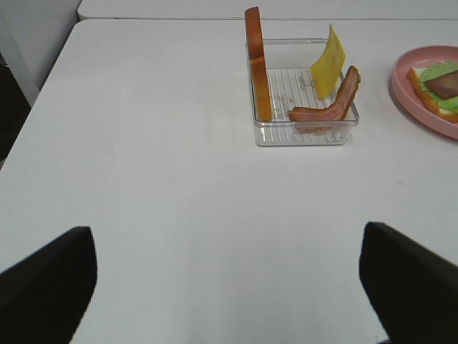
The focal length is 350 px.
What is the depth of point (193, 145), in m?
0.482
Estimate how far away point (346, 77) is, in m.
0.478
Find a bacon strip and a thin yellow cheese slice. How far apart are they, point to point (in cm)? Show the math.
Bacon strip: pixel (336, 112), depth ≈ 49.7 cm
Thin yellow cheese slice: pixel (325, 71), depth ≈ 55.0 cm
Difference across the image ≈ 7.1 cm
Depth difference = 55.0 − 49.7 = 5.3 cm
Distance = √(difference across the image² + depth difference²) = √(7.1² + 5.3²) = 8.9 cm
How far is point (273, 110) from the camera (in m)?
0.529
